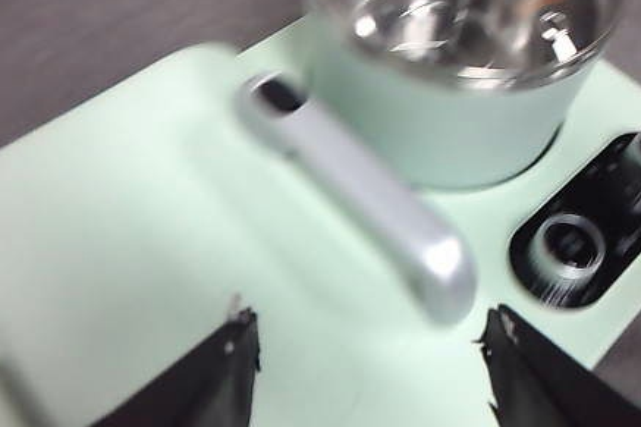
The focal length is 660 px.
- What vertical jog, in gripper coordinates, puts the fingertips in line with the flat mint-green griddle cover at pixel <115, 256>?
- 6.5 cm down
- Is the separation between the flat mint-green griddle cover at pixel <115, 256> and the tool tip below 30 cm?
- Yes
